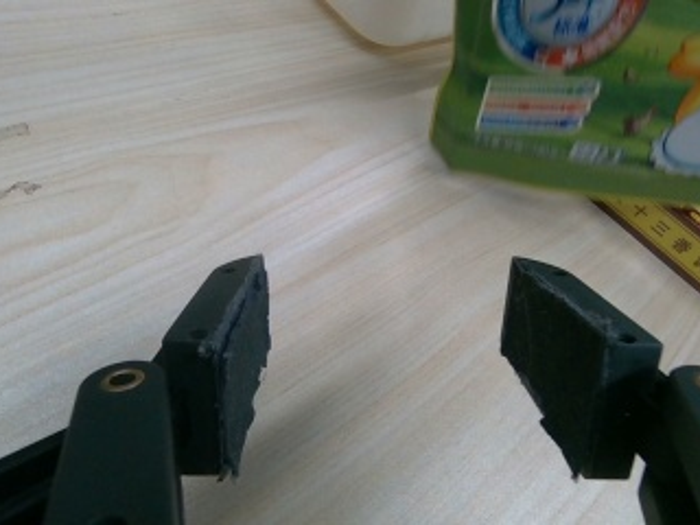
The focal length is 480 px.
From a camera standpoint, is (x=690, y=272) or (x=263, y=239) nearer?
(x=263, y=239)

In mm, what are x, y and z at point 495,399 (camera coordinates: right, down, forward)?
(49, 46, 161)

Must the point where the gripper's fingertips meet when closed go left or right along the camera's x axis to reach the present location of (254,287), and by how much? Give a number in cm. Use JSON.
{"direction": "left", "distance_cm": 2.7}

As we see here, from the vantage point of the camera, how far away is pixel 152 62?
20.1cm

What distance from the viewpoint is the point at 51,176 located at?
158 mm

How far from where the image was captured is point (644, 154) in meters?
0.178

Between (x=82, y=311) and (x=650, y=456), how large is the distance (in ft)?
0.462

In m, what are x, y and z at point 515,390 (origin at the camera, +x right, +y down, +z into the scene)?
(0.057, 0.045, 0.165)

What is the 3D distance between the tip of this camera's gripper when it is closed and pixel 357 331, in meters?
0.050

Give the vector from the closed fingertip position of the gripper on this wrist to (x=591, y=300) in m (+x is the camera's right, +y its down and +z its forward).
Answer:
(0.034, -0.001, -0.031)

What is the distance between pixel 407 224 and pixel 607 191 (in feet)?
0.269

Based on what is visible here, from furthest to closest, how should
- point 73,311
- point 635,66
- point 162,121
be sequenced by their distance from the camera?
point 162,121, point 635,66, point 73,311

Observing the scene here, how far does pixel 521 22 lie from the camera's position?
0.160m

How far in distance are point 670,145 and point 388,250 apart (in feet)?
0.359

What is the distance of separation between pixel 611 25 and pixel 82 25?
0.678 feet

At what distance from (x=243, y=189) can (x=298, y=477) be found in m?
0.103

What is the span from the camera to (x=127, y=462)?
5.2cm

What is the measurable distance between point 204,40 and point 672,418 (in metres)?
0.227

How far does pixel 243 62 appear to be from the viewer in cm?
21.8

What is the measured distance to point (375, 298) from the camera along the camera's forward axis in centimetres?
16.9

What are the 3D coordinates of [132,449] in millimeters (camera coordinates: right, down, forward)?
(-25, 21, 53)

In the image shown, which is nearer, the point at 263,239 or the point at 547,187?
the point at 263,239

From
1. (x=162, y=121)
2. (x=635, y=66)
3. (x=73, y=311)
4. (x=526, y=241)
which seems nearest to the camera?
(x=73, y=311)

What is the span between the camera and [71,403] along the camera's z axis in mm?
124

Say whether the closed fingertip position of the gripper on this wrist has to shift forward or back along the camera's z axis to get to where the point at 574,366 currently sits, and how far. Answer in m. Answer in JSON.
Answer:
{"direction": "back", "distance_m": 0.034}

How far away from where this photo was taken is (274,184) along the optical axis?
0.184 metres
